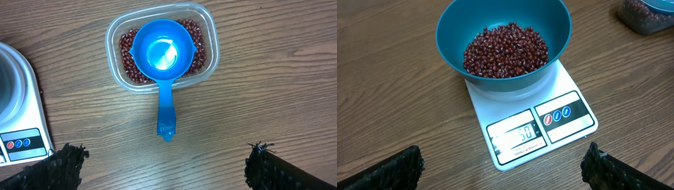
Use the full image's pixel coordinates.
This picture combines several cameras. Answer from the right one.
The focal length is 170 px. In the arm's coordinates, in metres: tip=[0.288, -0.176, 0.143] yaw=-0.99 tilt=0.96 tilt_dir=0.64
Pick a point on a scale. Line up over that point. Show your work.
Scale: at (571, 114)
Where the gripper would land: (513, 175)
Gap right in the image ~ 0.082 m
Gap up in the image ~ 0.075 m
Image right, in the arm's axes = (cos(yaw), sin(yaw)) = (cos(-0.99), sin(-0.99)) = (0.549, -0.836)
Image up, in the arm's axes = (-sin(yaw), cos(yaw)) = (0.836, 0.549)
Move = gap right * image right + gap up * image up = 0.082 * (0.549, -0.836) + 0.075 * (0.836, 0.549) = (0.108, -0.027) m
Goal = tip + move = (0.288, -0.176) + (0.108, -0.027) = (0.396, -0.203) m
Length of the move = sqrt(0.108**2 + (-0.027)**2) = 0.111 m
Lined up before moving (within 0.02 m)? 0.111 >= 0.02, so no
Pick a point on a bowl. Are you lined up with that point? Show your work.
Bowl: at (457, 23)
Where the gripper would land: (513, 175)
Gap right in the image ~ -0.078 m
Gap up in the image ~ 0.193 m
Image right, in the arm's axes = (cos(yaw), sin(yaw)) = (cos(-0.99), sin(-0.99)) = (0.549, -0.836)
Image up, in the arm's axes = (-sin(yaw), cos(yaw)) = (0.836, 0.549)
Move = gap right * image right + gap up * image up = -0.078 * (0.549, -0.836) + 0.193 * (0.836, 0.549) = (0.119, 0.171) m
Goal = tip + move = (0.288, -0.176) + (0.119, 0.171) = (0.407, -0.005) m
Length of the move = sqrt(0.119**2 + 0.171**2) = 0.208 m
Lined up (within 0.02 m)? 0.208 >= 0.02, so no
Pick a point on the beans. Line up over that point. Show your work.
Beans: at (505, 50)
Where the gripper would land: (513, 175)
Gap right in the image ~ -0.008 m
Gap up in the image ~ 0.161 m
Image right, in the arm's axes = (cos(yaw), sin(yaw)) = (cos(-0.99), sin(-0.99)) = (0.549, -0.836)
Image up, in the arm's axes = (-sin(yaw), cos(yaw)) = (0.836, 0.549)
Move = gap right * image right + gap up * image up = -0.008 * (0.549, -0.836) + 0.161 * (0.836, 0.549) = (0.130, 0.095) m
Goal = tip + move = (0.288, -0.176) + (0.130, 0.095) = (0.418, -0.081) m
Length of the move = sqrt(0.130**2 + 0.095**2) = 0.161 m
Lined up before moving (within 0.02 m)? 0.161 >= 0.02, so no
